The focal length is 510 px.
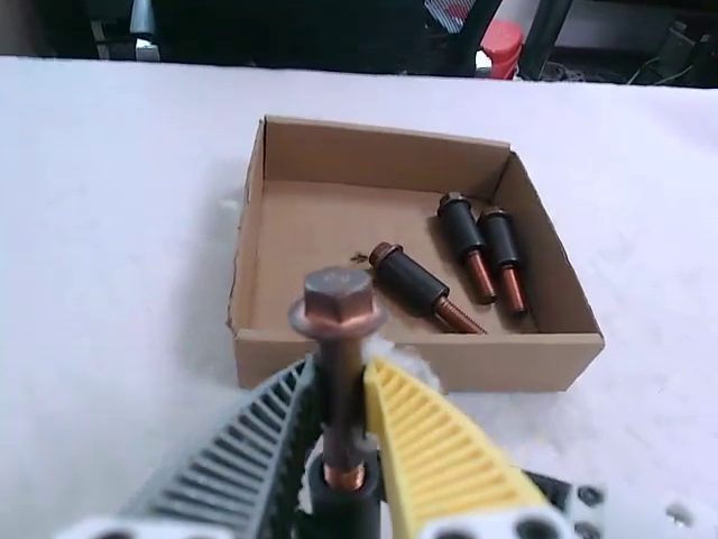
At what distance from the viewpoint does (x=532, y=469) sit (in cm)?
22.1

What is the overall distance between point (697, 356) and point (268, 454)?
0.27 metres

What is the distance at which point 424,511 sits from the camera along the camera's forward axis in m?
0.08

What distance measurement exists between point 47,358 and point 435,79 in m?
0.40

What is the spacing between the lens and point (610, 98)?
0.51 metres

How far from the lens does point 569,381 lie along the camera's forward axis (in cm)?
24.3

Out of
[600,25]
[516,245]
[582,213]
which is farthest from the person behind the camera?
[600,25]

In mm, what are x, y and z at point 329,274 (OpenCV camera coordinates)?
(-7, 1, 114)

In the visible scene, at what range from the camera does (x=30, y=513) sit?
186 mm

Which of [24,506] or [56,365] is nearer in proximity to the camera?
[24,506]

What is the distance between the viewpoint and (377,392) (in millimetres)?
112

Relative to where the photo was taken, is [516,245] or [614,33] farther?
[614,33]

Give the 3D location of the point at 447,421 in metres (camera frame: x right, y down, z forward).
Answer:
(0.017, 0.029, 0.099)

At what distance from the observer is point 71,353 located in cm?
23.6

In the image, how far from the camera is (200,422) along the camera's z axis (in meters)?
0.22

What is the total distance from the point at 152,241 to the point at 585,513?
0.25 metres

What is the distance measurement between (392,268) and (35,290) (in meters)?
0.18
